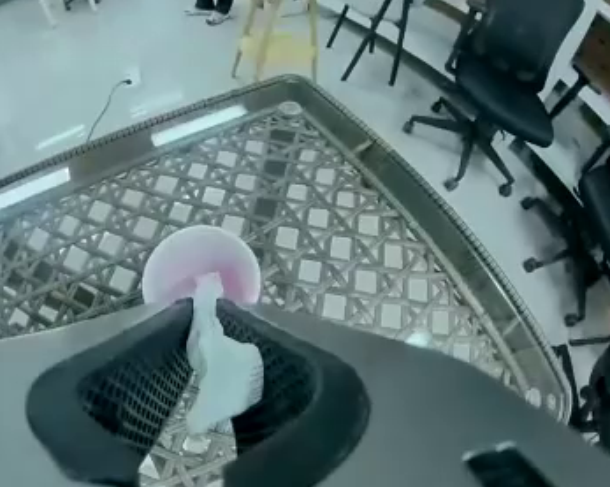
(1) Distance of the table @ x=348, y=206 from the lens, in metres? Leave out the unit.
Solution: 0.329
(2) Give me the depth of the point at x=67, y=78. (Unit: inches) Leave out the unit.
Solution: 43.4
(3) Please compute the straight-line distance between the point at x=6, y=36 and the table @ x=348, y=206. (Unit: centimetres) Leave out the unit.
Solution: 412.5
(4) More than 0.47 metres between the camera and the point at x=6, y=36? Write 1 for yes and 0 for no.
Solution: 1
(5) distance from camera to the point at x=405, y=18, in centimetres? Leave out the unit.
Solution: 116.3
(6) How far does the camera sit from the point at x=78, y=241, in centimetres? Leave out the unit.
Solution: 22.3
